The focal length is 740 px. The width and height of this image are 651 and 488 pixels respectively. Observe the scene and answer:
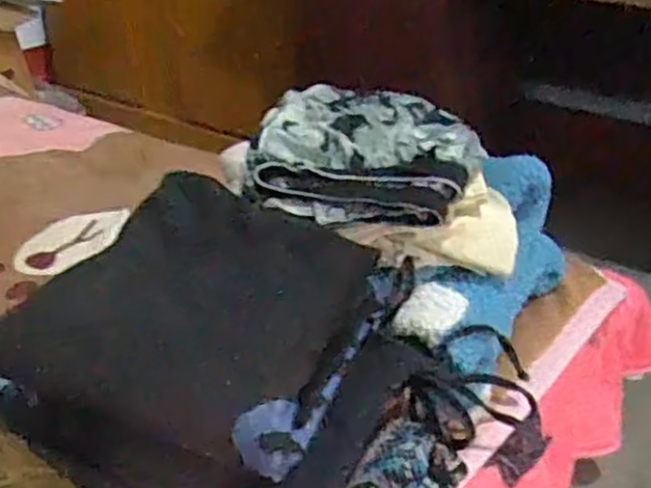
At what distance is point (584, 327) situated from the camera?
2.243 ft

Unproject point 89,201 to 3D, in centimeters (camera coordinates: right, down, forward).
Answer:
(-30.4, -5.5, 94.9)

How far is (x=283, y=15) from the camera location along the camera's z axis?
169.8 cm

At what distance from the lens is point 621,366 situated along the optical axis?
0.780 meters

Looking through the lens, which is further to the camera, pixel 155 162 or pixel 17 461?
pixel 155 162

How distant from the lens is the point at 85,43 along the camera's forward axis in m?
2.090

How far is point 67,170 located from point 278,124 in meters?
0.423

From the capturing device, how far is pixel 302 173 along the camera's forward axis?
568mm

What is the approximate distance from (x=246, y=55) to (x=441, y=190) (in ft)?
4.443

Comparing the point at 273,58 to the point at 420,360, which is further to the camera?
the point at 273,58

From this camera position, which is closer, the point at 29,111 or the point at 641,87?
the point at 29,111

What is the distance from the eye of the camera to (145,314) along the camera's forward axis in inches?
19.81

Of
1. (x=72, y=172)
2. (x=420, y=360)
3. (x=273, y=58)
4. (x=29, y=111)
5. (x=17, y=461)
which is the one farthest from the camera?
(x=273, y=58)

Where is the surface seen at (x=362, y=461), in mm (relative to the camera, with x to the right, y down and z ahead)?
(23, 139, 473)

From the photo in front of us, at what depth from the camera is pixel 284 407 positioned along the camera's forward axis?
16.17 inches

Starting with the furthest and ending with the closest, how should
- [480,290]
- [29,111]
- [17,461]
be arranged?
1. [29,111]
2. [480,290]
3. [17,461]

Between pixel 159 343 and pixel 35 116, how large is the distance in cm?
72.5

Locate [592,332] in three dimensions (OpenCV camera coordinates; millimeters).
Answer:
(248, 82, 690)

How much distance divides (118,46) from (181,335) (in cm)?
175.7

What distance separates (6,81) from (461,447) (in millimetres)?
1636

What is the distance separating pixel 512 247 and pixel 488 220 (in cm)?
3.0

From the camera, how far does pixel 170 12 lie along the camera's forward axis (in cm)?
190.2

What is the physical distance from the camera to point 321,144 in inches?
24.00
